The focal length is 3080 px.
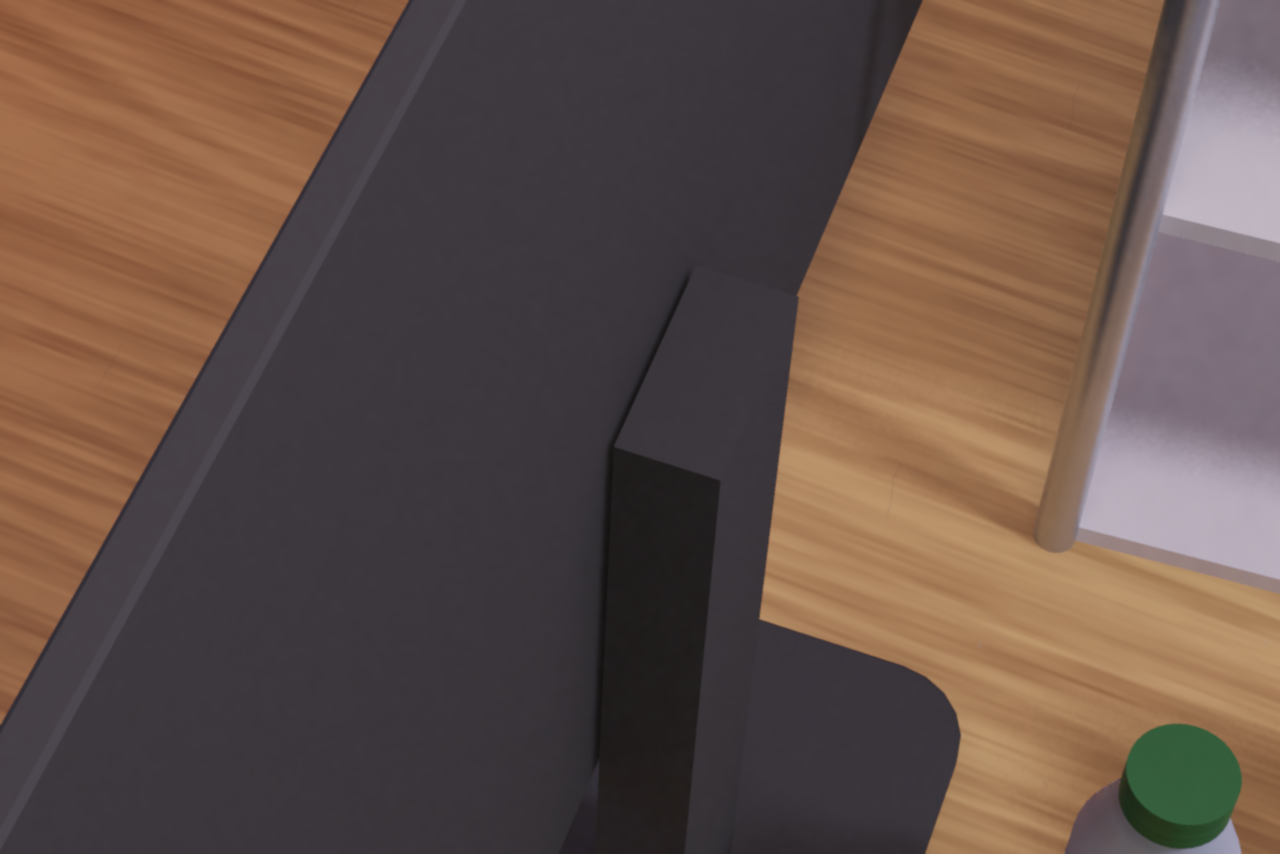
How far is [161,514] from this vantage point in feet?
1.33

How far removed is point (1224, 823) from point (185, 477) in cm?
45.2

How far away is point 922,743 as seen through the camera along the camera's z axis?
3.114ft

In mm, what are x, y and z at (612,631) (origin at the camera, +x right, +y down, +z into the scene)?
(-7, 49, 741)

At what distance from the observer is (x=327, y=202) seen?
0.44 m

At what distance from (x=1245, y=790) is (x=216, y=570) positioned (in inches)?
23.20

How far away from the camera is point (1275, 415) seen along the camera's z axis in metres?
1.03

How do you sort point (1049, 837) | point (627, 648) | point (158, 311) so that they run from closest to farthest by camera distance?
point (627, 648)
point (1049, 837)
point (158, 311)

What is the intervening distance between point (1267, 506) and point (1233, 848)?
0.697 ft

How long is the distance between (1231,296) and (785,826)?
0.26 metres

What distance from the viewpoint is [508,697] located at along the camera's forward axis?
65.9cm

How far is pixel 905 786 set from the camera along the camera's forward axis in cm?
94.0

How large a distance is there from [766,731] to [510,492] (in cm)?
36.7

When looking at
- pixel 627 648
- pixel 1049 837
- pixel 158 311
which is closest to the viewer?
pixel 627 648

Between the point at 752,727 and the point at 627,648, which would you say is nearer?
the point at 627,648

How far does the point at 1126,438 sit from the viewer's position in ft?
3.35

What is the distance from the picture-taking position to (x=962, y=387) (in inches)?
41.03

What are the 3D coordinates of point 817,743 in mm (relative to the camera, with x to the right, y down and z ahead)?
(55, 97, 948)

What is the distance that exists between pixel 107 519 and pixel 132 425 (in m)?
0.04

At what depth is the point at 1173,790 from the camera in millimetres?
794

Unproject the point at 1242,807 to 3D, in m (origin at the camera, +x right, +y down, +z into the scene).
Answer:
(0.186, 0.118, 0.951)

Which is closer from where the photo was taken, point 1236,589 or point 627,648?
point 627,648
